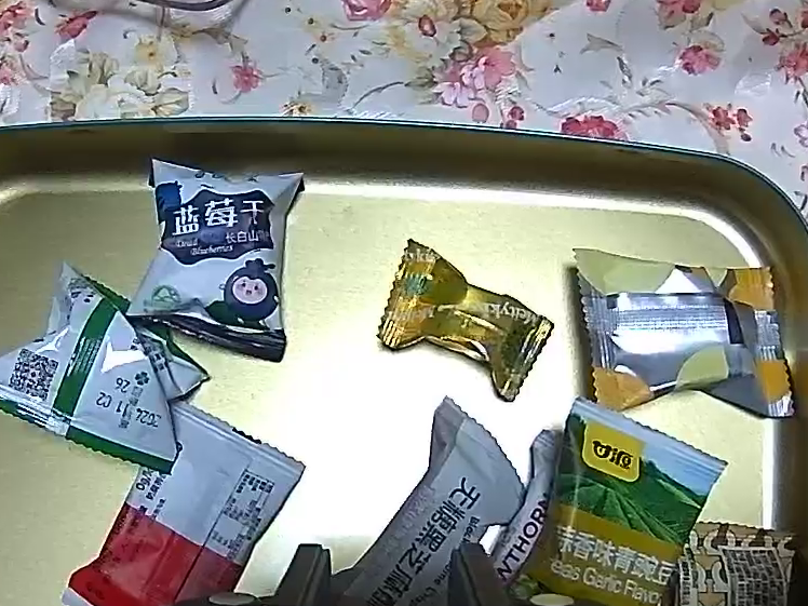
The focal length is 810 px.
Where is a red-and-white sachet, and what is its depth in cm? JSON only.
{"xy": [178, 537], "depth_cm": 22.4}
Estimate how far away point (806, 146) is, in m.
0.256
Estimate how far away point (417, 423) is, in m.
0.242
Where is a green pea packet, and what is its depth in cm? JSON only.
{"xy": [619, 515], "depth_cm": 21.0}
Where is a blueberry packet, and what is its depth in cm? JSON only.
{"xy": [221, 256], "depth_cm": 23.4}
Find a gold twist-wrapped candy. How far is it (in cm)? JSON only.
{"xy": [462, 321], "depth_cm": 23.5}
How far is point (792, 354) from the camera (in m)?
0.234
